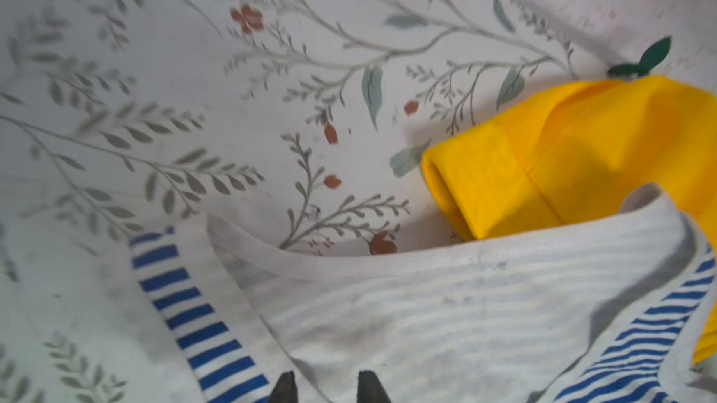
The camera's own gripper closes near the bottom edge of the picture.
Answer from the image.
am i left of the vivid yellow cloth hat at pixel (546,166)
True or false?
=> True.
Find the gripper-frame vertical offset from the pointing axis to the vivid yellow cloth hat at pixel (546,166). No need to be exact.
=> The gripper should go 5 cm up.
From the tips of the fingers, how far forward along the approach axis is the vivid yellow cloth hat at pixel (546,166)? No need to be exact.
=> 9 cm in the pointing direction.
